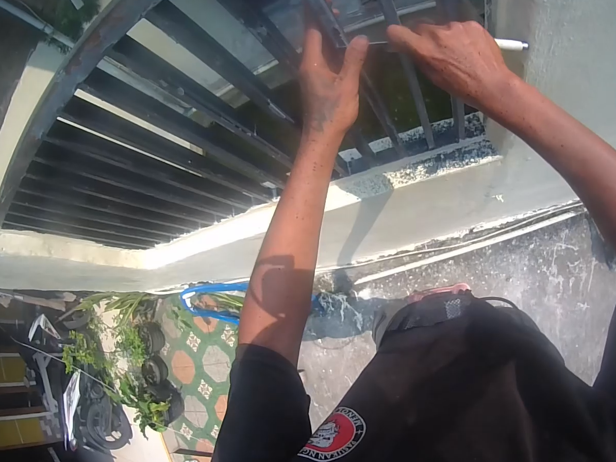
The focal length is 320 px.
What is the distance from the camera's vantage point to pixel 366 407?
28.3 cm

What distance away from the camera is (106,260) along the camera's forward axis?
32.55 inches

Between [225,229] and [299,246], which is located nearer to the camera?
[299,246]

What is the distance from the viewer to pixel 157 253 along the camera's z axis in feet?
3.148

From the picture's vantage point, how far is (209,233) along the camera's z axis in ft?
2.823

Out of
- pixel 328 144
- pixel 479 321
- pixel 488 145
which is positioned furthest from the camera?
pixel 488 145

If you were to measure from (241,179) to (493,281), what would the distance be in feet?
5.021

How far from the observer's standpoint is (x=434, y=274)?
171.7cm

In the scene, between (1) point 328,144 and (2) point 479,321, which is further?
(2) point 479,321

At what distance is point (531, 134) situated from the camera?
0.763ft

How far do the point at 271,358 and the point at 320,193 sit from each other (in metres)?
0.189

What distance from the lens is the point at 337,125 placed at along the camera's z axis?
32.2 cm

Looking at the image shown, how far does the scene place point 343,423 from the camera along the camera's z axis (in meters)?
0.261

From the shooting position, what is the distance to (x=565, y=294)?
1.338m

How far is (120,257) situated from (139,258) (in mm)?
76

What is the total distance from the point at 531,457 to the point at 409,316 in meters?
0.342

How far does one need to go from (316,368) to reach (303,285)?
71.48 inches

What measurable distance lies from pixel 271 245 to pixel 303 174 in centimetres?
8.5

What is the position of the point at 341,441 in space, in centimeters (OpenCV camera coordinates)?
(2.3, 18.7, 23.8)

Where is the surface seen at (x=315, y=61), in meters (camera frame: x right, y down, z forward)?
(0.002, -0.174, 0.294)

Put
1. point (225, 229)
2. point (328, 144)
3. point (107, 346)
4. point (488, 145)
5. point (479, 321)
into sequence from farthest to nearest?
point (107, 346)
point (225, 229)
point (488, 145)
point (479, 321)
point (328, 144)

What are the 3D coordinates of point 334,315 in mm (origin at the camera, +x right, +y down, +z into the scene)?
(162, 549, 2021)

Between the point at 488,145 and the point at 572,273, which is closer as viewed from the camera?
the point at 488,145
